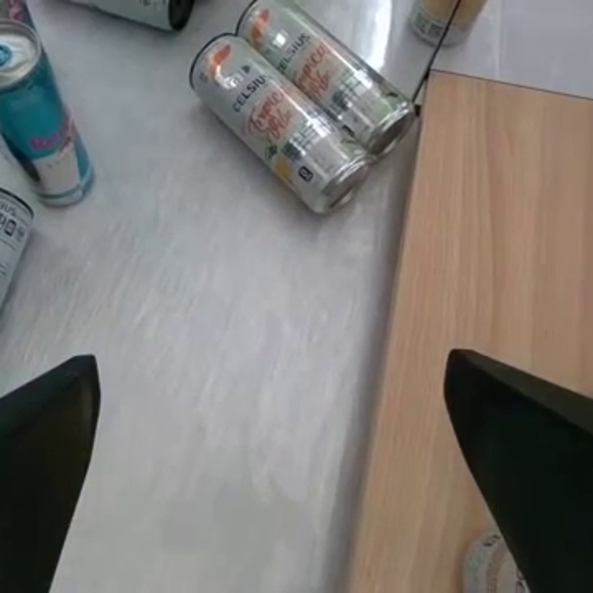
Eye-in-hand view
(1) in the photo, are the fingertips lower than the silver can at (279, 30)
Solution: yes
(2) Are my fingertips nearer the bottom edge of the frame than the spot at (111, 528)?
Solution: no
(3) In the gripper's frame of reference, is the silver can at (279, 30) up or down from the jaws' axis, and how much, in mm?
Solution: up by 103 mm
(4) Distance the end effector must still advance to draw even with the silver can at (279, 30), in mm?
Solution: 368 mm
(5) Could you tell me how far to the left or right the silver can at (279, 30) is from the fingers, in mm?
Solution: right by 35 mm
